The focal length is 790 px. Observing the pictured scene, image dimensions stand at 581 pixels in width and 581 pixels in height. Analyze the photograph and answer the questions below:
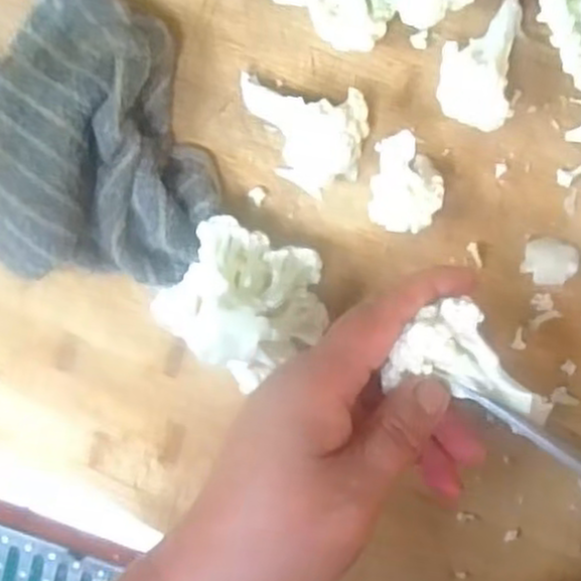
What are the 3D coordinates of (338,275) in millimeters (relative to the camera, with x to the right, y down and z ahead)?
(24, -7, 370)

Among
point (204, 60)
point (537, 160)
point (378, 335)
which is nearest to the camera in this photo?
point (378, 335)

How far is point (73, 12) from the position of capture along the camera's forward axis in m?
0.38

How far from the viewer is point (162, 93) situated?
387 mm

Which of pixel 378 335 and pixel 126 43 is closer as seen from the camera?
pixel 378 335

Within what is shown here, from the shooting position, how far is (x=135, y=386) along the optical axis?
40.4 cm

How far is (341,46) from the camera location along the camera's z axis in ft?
1.13

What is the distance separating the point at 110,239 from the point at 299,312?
0.307 feet

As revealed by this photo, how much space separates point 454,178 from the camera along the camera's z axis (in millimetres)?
354

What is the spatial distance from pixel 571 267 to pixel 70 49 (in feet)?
0.80

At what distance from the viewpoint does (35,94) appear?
0.37 metres

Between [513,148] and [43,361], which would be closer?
[513,148]

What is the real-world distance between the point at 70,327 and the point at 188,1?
16.8 cm

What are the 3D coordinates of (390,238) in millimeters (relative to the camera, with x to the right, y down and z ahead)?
(47, -24, 366)

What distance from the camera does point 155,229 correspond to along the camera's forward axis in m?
0.38

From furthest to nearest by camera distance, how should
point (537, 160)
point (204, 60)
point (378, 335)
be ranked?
point (204, 60), point (537, 160), point (378, 335)

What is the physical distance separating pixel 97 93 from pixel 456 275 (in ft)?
0.59

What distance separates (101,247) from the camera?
0.38 meters

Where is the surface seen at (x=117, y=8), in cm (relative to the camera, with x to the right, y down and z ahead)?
(-7.6, -12.8, 37.7)

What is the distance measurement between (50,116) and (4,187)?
0.122ft

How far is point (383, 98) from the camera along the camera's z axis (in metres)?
0.36

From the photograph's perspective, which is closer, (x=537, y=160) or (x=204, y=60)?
(x=537, y=160)

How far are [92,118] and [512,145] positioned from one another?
0.609 ft
